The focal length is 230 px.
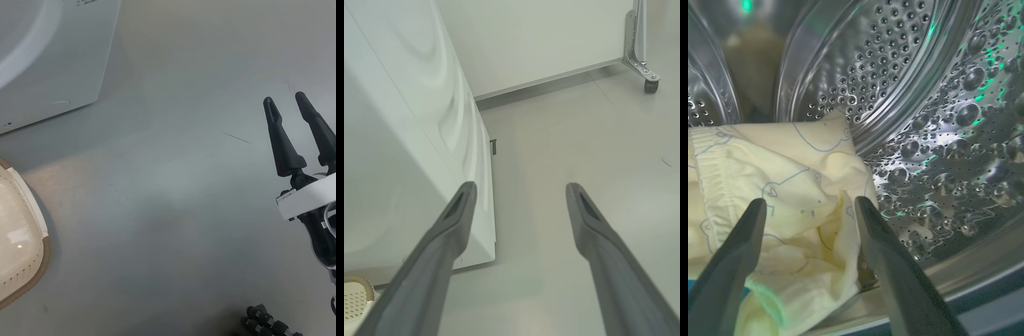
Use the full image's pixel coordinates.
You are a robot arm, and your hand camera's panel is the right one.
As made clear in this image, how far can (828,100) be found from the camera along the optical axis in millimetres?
254

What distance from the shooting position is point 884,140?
29.8cm

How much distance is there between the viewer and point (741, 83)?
21.3cm

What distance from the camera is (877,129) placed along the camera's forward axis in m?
0.29

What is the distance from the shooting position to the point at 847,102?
0.27 metres

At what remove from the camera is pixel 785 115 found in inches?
9.81

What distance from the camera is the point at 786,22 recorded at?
19.1cm

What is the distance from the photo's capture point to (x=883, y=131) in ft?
0.97

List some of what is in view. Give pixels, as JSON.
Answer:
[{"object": "clothes", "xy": [768, 177]}]
